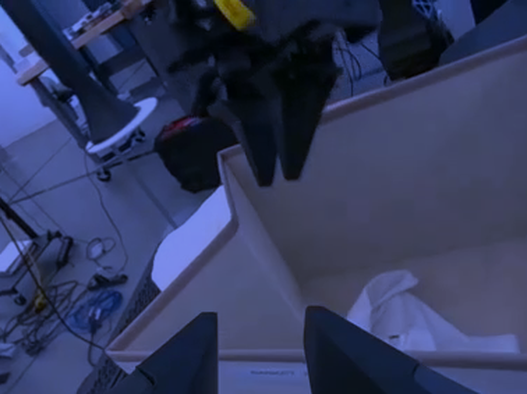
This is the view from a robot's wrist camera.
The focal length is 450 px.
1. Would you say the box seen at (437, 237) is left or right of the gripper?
right
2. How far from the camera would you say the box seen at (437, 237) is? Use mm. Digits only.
483
